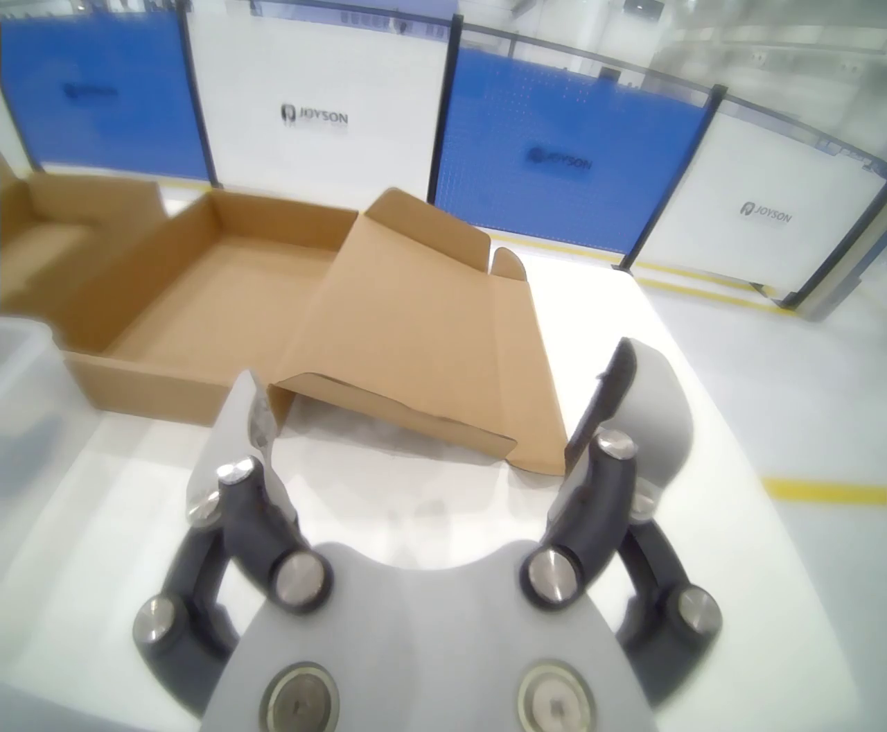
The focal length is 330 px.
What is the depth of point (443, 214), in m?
0.468
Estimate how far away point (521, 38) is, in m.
1.635
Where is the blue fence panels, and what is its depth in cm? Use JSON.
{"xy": [554, 140], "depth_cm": 194.0}
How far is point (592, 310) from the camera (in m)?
0.494
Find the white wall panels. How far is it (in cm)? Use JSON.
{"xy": [314, 115], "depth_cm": 194.7}
